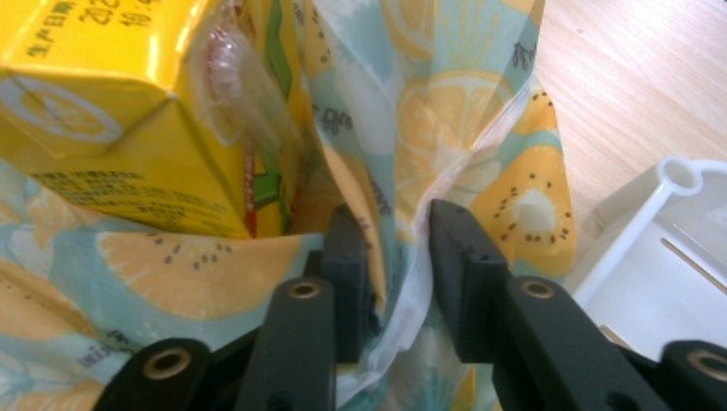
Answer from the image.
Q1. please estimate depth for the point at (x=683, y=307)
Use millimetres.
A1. 158 mm

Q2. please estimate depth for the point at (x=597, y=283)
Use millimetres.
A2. 123 mm

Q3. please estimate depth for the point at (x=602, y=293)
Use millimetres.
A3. 157 mm

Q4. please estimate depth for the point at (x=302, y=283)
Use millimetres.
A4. 68 mm

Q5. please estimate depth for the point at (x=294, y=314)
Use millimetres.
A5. 60 mm

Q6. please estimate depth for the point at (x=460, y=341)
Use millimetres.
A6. 74 mm

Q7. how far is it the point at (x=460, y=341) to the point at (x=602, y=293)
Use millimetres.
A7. 117 mm

